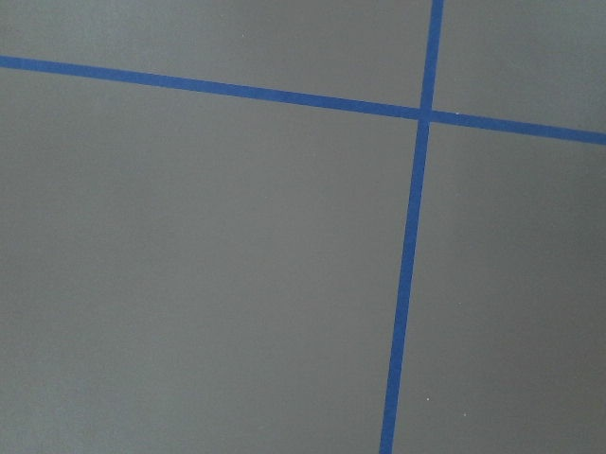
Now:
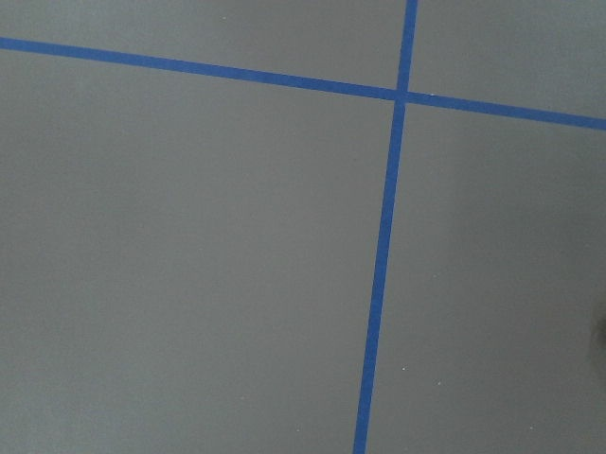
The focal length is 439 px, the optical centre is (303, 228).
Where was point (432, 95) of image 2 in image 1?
[456, 113]
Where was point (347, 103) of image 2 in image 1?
[370, 123]
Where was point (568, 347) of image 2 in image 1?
out of view
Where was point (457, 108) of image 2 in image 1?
[483, 127]
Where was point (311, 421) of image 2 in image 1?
out of view
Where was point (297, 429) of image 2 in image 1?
out of view
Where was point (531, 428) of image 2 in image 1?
out of view
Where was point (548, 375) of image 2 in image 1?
out of view
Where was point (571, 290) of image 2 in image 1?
out of view
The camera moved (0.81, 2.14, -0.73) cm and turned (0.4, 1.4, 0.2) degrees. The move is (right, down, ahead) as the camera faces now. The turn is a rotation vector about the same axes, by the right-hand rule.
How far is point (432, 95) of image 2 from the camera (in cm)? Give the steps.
Same point in image 1: (456, 113)
Lens distortion: small
Corrected for the turn = (456, 113) rotated by (-0.4, -1.4, -0.2) degrees = (443, 117)
Shift in y = 117 - 95 = 22 px
Pixels from centre = 117 - 228 = -111 px
Depth = (focal length * move down - pixels from centre * move ahead) / shift = (439 * 2.14 - (-111) * (-0.73)) / 22 = (939.46 - 81.03) / 22 = 858.43 / 22 = 39.0 cm
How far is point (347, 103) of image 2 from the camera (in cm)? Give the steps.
Same point in image 1: (370, 123)
Lens distortion: small
Corrected for the turn = (370, 123) rotated by (-0.4, -1.4, -0.2) degrees = (359, 126)
Shift in y = 126 - 103 = 23 px
Pixels from centre = 126 - 228 = -102 px
Depth = (focal length * move down - pixels from centre * move ahead) / shift = (439 * 2.14 - (-102) * (-0.73)) / 23 = (939.46 - 74.46) / 23 = 865 / 23 = 37.6 cm
